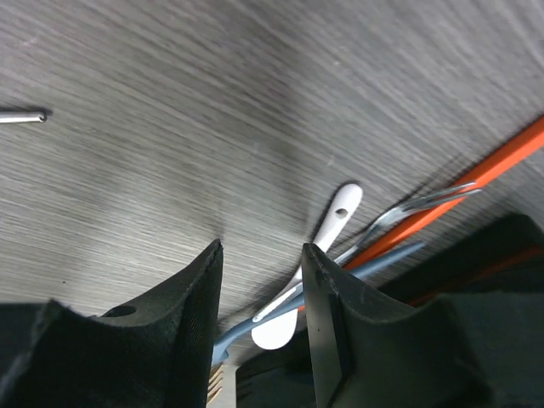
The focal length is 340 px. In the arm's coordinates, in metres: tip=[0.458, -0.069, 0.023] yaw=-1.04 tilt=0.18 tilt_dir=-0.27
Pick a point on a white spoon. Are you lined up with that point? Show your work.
White spoon: pixel (274, 333)
Going straight down, the gripper lands at: (263, 236)
Error right in the image ≈ 0.004 m
Error up in the image ≈ -0.076 m
Image right, in the arm's axes = (cos(yaw), sin(yaw)) = (cos(-1.04), sin(-1.04)) = (0.506, -0.862)
Image up, in the arm's axes = (-sin(yaw), cos(yaw)) = (0.862, 0.506)
Move = error right * image right + error up * image up = 0.004 * (0.506, -0.862) + (-0.076) * (0.862, 0.506) = (-0.063, -0.042) m
Goal = tip + move = (0.458, -0.069) + (-0.063, -0.042) = (0.395, -0.111) m
Length of the move = sqrt((-0.063)^2 + (-0.042)^2) = 0.076 m
Lined up (within 0.02 m)? 0.076 >= 0.02, so no
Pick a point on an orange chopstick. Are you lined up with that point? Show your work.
Orange chopstick: pixel (525, 142)
Going straight down, the gripper lands at: (263, 236)
Error right in the image ≈ 0.097 m
Error up in the image ≈ 0.049 m
Image right, in the arm's axes = (cos(yaw), sin(yaw)) = (cos(-1.04), sin(-1.04)) = (0.506, -0.862)
Image up, in the arm's axes = (-sin(yaw), cos(yaw)) = (0.862, 0.506)
Move = error right * image right + error up * image up = 0.097 * (0.506, -0.862) + 0.049 * (0.862, 0.506) = (0.091, -0.059) m
Goal = tip + move = (0.458, -0.069) + (0.091, -0.059) = (0.549, -0.128) m
Length of the move = sqrt(0.091^2 + (-0.059)^2) = 0.108 m
Lined up (within 0.02 m)? 0.108 >= 0.02, so no
